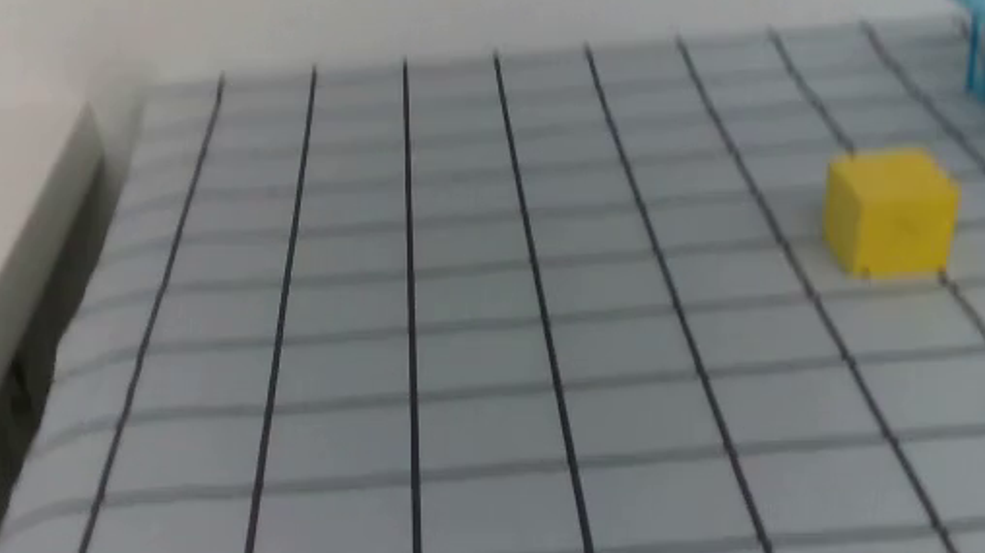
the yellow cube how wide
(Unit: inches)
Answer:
roughly 1.9 in
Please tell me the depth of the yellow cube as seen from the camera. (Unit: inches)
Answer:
roughly 16.8 in
